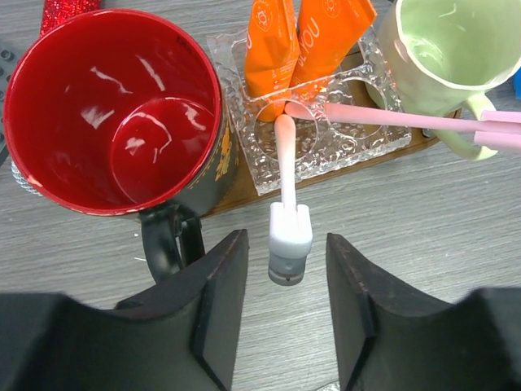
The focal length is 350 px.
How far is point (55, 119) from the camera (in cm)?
19.3
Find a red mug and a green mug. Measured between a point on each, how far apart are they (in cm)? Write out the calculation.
Red mug: at (122, 144), depth ≈ 26.2 cm
Green mug: at (455, 42), depth ≈ 26.9 cm
Difference in the image plane ≈ 26.5 cm
Depth difference = 26.9 − 26.2 = 0.7 cm
Straight-line distance = √(difference in the image plane² + depth difference²) = √(26.5² + 0.7²) = 26.5 cm
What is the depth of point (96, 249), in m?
0.293
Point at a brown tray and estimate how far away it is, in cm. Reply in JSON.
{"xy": [242, 195], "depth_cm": 28.1}
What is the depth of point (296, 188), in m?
0.306
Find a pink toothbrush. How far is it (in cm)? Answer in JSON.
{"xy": [510, 130], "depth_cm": 14.9}
